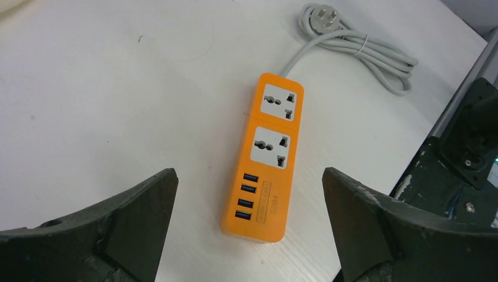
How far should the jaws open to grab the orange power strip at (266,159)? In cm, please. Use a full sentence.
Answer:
The real-world width of the orange power strip at (266,159) is close to 5cm.
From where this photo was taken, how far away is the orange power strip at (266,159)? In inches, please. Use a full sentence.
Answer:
The camera sees the orange power strip at (266,159) at a depth of 9in.
